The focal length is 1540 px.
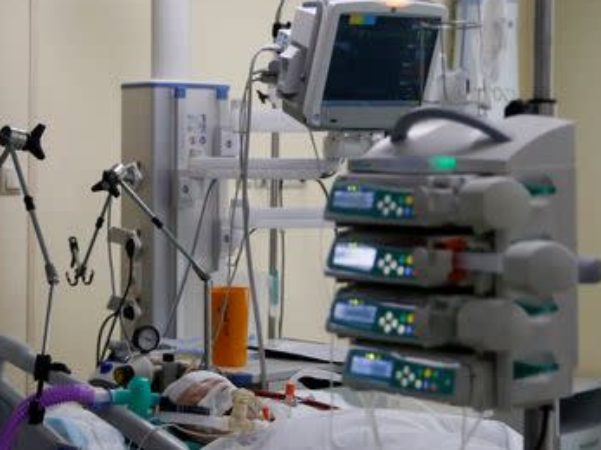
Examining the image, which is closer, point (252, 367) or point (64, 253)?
point (252, 367)

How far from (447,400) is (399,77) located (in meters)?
1.91

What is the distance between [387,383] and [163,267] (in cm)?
241

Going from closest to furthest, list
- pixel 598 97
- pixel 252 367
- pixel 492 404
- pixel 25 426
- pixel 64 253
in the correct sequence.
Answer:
pixel 492 404
pixel 25 426
pixel 252 367
pixel 64 253
pixel 598 97

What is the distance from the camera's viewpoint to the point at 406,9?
368cm

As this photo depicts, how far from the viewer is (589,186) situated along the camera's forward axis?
659 centimetres

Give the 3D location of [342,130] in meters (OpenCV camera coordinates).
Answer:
(0.10, -0.23, 3.76)

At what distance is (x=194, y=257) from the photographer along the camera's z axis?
4.35m

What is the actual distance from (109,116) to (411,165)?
10.4 feet

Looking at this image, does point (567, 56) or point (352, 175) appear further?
point (567, 56)

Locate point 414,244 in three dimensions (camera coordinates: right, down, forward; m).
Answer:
(0.15, 0.03, 2.00)

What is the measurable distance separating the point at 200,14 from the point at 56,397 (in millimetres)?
2762

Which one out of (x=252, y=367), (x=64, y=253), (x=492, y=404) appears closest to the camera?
(x=492, y=404)

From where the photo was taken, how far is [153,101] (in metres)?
4.37

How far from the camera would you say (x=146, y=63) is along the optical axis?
17.1ft

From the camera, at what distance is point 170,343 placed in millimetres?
4243

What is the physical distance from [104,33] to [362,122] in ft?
5.27

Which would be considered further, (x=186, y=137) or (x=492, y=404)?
(x=186, y=137)

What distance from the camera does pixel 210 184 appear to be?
4377 millimetres

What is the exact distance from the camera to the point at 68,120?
4.94 meters

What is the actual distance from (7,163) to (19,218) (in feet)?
0.62

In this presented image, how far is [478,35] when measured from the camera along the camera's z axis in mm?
3856

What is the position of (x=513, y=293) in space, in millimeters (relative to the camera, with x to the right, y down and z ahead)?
(269, 86, 1945)
